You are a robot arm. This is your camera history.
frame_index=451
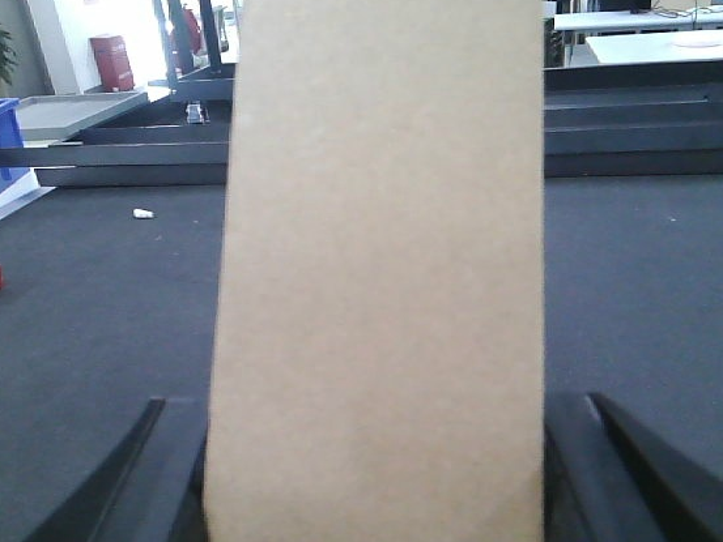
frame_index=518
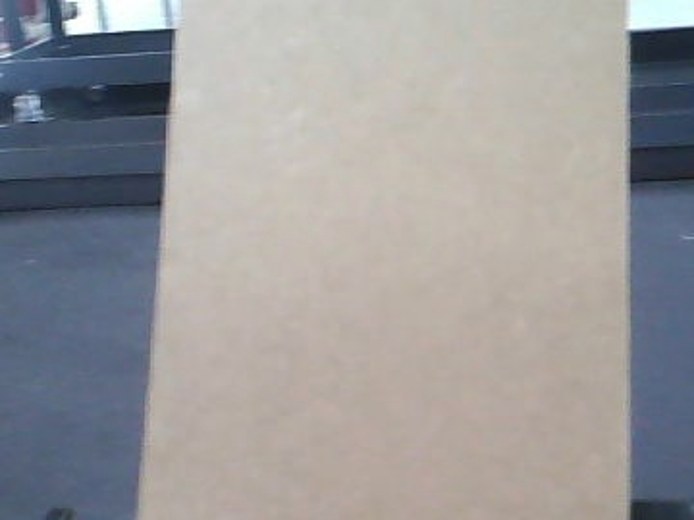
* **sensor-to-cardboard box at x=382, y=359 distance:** 94 mm
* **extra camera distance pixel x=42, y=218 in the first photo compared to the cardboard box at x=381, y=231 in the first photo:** 1008 mm
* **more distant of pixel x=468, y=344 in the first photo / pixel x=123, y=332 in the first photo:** pixel x=123, y=332 in the first photo
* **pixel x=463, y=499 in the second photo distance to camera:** 91 mm
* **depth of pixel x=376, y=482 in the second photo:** 92 mm
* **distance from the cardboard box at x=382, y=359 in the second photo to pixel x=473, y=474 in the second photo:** 14 mm
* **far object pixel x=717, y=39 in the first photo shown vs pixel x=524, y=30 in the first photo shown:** pixel x=717, y=39 in the first photo shown
